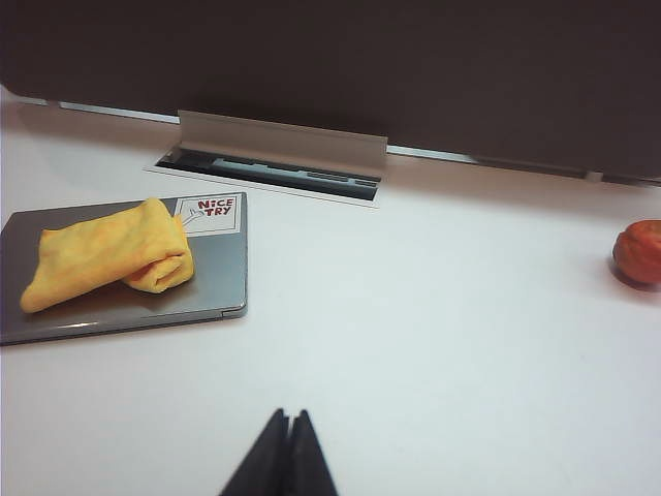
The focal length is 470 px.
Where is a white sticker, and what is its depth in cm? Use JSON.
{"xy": [212, 214], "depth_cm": 65.2}
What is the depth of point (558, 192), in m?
0.710
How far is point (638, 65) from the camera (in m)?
0.588
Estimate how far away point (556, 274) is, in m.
0.583
